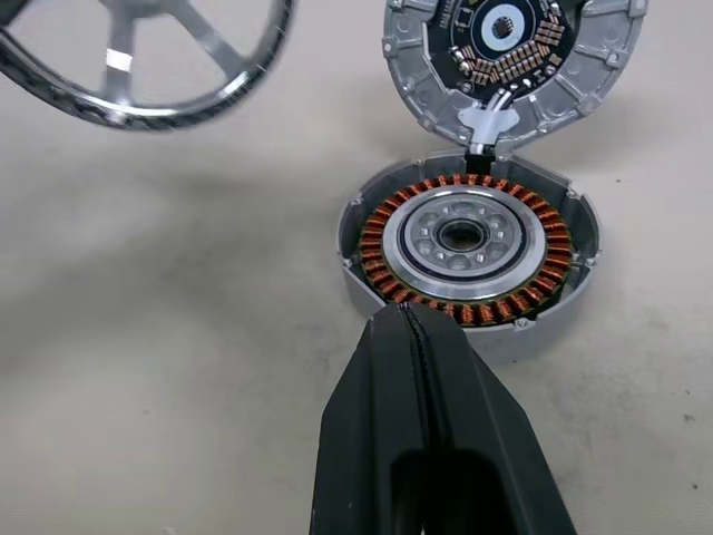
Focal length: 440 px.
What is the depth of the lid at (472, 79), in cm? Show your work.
True size ≈ 8.2 cm
Edges: (393, 79), (615, 79)
Size in pixels = 615 - 393 = 222 px
Depth = focal length · true size / size in pixels = 440 · 8.2 / 222 = 16.3 cm
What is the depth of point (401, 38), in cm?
17.4
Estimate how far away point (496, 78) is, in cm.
17.2
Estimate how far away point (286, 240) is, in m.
0.208
